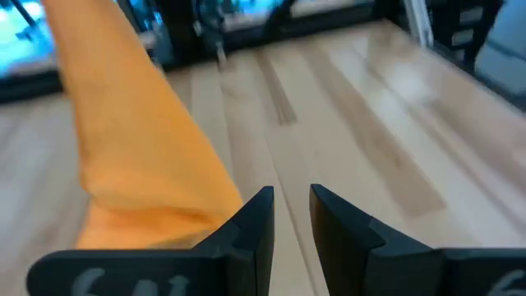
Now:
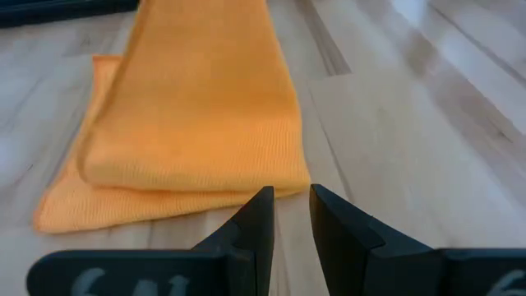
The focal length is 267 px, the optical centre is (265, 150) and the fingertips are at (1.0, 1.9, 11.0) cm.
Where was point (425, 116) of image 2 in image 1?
[349, 155]
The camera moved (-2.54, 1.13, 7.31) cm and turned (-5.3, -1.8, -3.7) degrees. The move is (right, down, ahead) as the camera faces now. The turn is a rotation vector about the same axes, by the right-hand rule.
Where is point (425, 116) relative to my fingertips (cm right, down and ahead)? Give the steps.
Same point in image 1: (349, 155)
Lens distortion: small
Corrected for the turn = (349, 155) rotated by (5.3, 1.8, 3.7) degrees = (359, 136)
Shift in x = 359 - 425 = -66 px
Pixels from centre = 359 - 265 = 94 px
Depth = (focal length * move right - pixels from centre * move ahead) / shift = (267 * (-2.54) - 94 * 7.31) / (-66) = (-678.18 - 687.14) / (-66) = -1365.32 / (-66) = 20.7 cm
Right of the camera ~ 12.6 cm
Down from the camera ~ -2.7 cm
Offset = (right, down, depth) - fingertips = (12.6, -2.7, 20.7) - (1.0, 1.9, 11.0) = (11.6, -4.6, 9.7) cm
Would closing now pinch that exact spot? no
